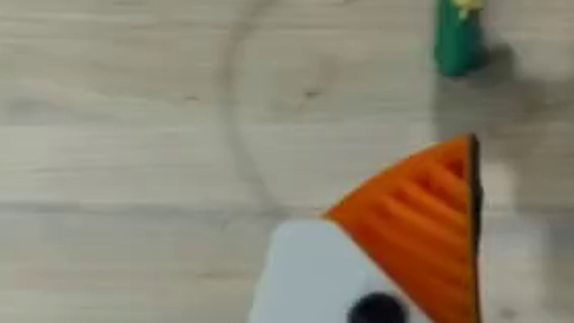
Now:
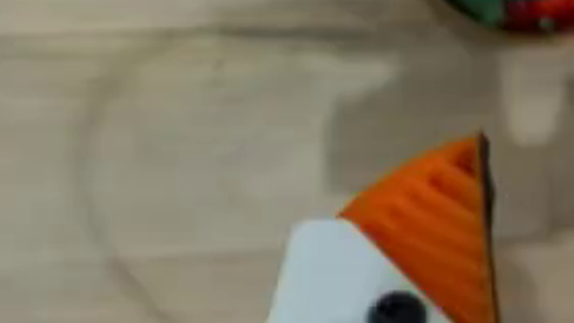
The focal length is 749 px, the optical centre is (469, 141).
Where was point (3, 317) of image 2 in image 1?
[41, 15]
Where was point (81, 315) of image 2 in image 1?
[116, 17]
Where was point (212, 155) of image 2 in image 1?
out of view
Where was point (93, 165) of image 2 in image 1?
out of view
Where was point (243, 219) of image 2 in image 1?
out of view
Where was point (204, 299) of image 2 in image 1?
[240, 5]
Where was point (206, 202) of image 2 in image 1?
out of view
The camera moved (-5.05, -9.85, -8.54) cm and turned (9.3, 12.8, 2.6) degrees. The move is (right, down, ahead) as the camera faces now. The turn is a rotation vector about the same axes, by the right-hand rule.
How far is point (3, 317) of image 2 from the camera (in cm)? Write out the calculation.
Same point in image 1: (41, 15)
Lens distortion: small
Without the rotation = (41, 15) rotated by (-9.3, -12.8, -2.6) degrees = (-214, 154)
Parallax in x = -214 - 3 = -217 px
Pixels from centre = -214 - 469 = -683 px
Depth = (focal length × move right - pixels from centre × move ahead) / parallax = (749 × (-5.05) - (-683) × (-8.54)) / (-217) = (-3782.45 - 5832.82) / (-217) = -9615.27 / (-217) = 44.3 cm
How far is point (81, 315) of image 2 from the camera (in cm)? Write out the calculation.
Same point in image 1: (116, 17)
Lens distortion: small
Without the rotation = (116, 17) rotated by (-9.3, -12.8, -2.6) degrees = (-114, 153)
Parallax in x = -114 - 81 = -195 px
Pixels from centre = -114 - 469 = -583 px
Depth = (focal length × move right - pixels from centre × move ahead) / parallax = (749 × (-5.05) - (-583) × (-8.54)) / (-195) = (-3782.45 - 4978.82) / (-195) = -8761.27 / (-195) = 44.9 cm
